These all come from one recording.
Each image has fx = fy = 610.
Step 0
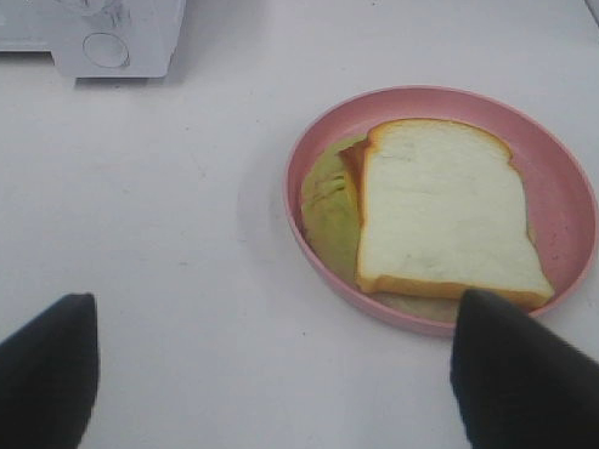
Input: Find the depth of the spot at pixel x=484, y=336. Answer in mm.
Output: 109 millimetres
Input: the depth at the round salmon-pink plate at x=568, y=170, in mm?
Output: 439 millimetres
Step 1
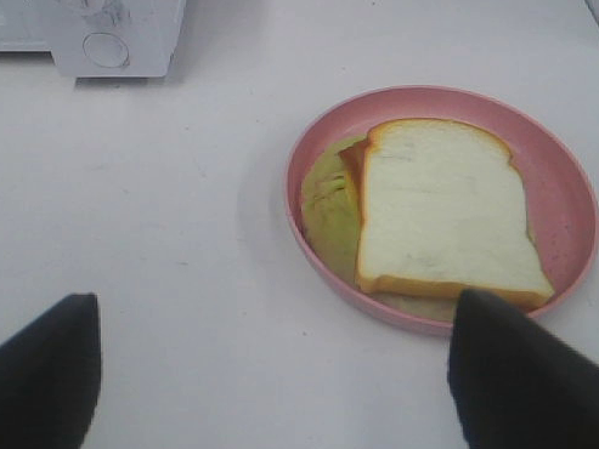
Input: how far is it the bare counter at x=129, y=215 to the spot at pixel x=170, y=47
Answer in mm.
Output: 161 millimetres
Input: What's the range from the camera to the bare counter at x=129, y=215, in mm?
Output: 442 millimetres
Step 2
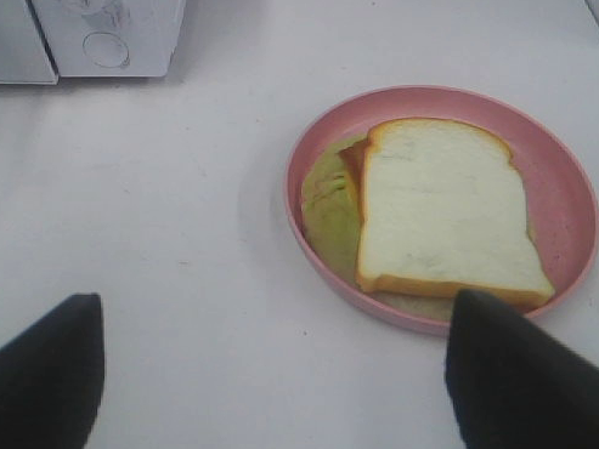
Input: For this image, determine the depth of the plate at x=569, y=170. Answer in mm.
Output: 439 millimetres
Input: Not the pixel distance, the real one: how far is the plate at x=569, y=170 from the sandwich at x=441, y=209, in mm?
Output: 120 millimetres
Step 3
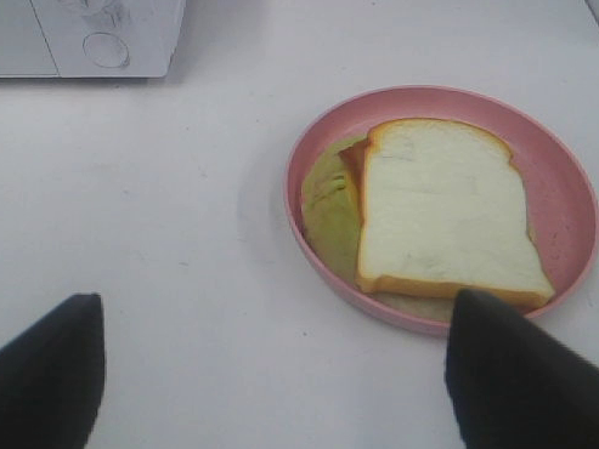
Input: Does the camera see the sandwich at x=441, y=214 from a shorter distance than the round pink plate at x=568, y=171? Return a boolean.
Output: true
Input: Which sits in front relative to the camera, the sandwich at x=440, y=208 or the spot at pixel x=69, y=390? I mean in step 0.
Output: the spot at pixel x=69, y=390
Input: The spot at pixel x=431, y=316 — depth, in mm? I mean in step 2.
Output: 380 millimetres
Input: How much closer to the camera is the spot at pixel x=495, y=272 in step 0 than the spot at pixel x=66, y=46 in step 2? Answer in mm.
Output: 121 millimetres
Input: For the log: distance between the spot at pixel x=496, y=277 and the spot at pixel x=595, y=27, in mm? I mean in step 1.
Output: 354 millimetres
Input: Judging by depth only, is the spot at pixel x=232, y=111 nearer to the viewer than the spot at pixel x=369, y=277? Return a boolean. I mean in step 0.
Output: false
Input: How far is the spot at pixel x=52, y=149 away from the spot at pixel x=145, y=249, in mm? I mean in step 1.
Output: 133 millimetres
